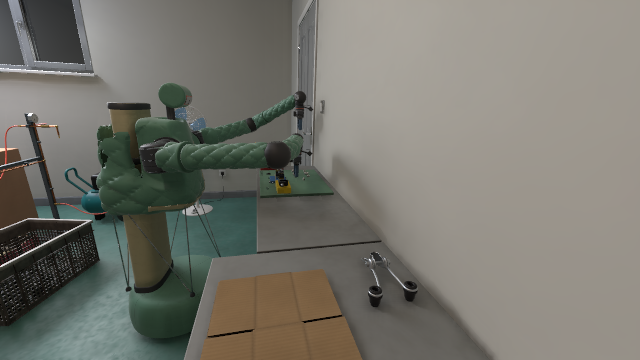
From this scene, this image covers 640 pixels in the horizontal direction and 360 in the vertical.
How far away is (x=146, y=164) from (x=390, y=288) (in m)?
1.063

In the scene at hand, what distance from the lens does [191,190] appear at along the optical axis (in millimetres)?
1311

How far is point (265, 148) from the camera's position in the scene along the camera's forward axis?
1003 mm

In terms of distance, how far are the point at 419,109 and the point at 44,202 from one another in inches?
164.23

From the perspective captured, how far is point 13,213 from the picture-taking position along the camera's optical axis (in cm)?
222.0

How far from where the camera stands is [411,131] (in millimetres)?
740

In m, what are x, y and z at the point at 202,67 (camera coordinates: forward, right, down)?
(2.949, -1.366, -1.308)

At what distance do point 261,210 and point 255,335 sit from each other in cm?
65.2

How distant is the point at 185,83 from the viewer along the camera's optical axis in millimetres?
2955

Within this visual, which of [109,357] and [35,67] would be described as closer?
[109,357]

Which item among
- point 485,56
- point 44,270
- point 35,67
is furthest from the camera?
point 35,67

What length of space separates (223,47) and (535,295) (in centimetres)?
339.4

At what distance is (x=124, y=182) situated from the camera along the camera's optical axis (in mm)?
1173

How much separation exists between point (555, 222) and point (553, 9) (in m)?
0.320

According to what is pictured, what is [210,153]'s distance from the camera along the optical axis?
103.1 centimetres

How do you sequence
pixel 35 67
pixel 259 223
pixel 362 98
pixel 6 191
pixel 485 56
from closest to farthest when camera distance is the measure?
pixel 485 56, pixel 259 223, pixel 362 98, pixel 6 191, pixel 35 67

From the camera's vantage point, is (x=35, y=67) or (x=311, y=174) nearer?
(x=311, y=174)

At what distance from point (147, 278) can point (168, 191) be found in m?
0.540

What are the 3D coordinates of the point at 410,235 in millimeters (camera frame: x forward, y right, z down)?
(760, 271, 166)

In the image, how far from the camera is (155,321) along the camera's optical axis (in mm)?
1331

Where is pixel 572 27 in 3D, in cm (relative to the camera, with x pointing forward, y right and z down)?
(35.8, 35.6, -21.5)

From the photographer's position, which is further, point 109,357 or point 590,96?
point 109,357

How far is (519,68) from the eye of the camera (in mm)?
432
